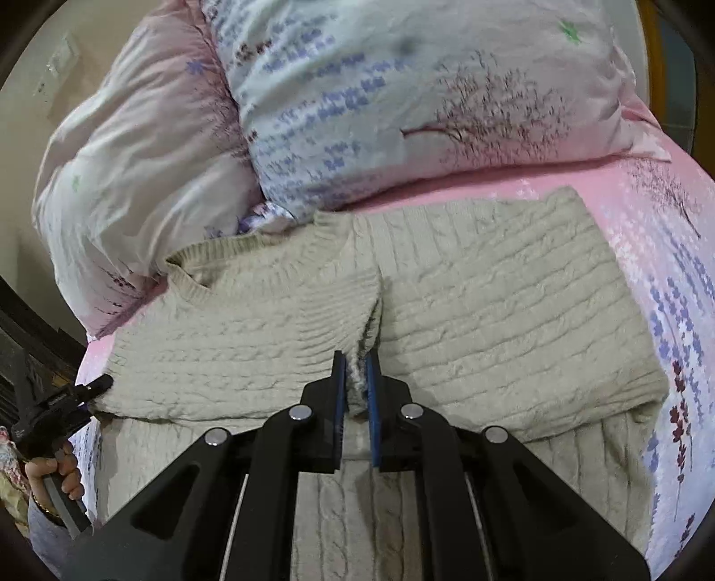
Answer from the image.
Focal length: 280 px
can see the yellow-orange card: false
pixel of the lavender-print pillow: (425, 90)
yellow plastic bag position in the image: yellow plastic bag not visible
